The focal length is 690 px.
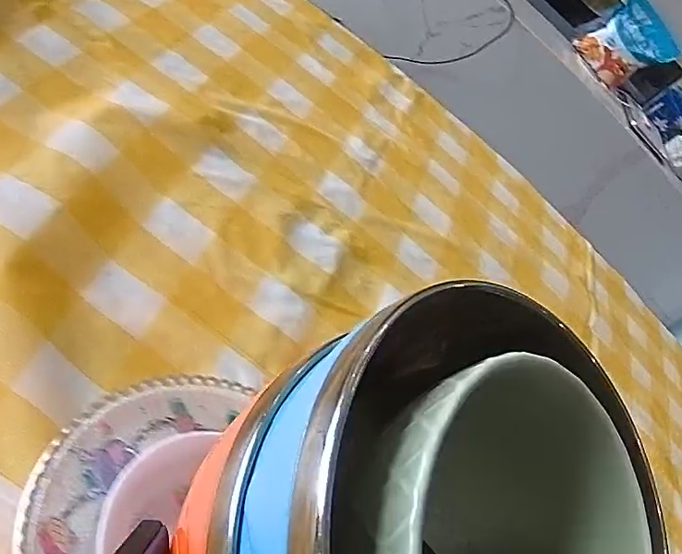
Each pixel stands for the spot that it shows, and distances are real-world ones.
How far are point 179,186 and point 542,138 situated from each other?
4.795 feet

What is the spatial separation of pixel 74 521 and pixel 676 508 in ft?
1.62

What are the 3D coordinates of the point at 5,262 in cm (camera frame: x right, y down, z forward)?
(-13.4, -0.9, 25.5)

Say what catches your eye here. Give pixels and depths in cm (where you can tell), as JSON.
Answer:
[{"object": "glass floral plate", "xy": [84, 478]}, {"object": "pink bowl", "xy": [140, 497], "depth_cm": 21.6}, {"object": "orange bowl", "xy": [204, 524], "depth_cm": 11.9}, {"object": "pale green bowl", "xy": [537, 460], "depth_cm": 17.5}, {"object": "blue band", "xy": [269, 497]}]

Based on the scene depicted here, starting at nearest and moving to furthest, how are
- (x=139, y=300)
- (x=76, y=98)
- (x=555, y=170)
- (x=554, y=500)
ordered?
(x=554, y=500), (x=139, y=300), (x=76, y=98), (x=555, y=170)

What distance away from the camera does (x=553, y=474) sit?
0.17 meters

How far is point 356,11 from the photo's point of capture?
1568 millimetres

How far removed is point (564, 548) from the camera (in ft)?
0.56

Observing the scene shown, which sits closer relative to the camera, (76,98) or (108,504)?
(108,504)

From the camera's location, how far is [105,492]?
21.7 centimetres

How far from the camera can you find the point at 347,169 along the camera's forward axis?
0.46 m

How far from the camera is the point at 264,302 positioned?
34.0 centimetres

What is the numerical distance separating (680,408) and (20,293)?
0.60 m

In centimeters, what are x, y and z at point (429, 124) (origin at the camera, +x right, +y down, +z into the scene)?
(7.6, -13.2, 57.9)

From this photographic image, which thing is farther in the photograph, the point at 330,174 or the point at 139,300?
the point at 330,174

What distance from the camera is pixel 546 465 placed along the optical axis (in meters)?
0.17

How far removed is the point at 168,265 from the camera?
0.32 metres

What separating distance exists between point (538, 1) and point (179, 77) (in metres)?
1.54
